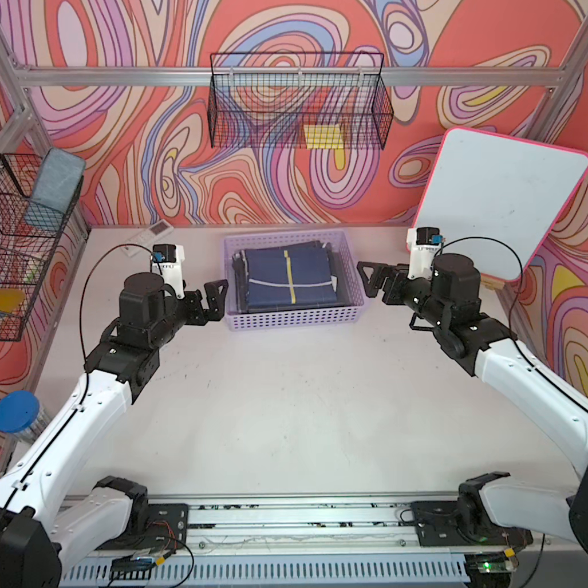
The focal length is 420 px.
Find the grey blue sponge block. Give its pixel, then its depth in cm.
(60, 174), 82.2 cm
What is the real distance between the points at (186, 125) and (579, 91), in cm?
87.3
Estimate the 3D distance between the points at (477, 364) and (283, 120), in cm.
70.5
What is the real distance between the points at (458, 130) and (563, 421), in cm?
61.6
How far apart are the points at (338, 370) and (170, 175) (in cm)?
66.6
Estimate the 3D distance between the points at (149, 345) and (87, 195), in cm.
73.4
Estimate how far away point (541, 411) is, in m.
0.495
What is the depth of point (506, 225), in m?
0.948
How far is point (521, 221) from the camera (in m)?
0.922
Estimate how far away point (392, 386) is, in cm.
92.7
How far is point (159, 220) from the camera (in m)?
1.237
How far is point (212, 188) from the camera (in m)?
1.173
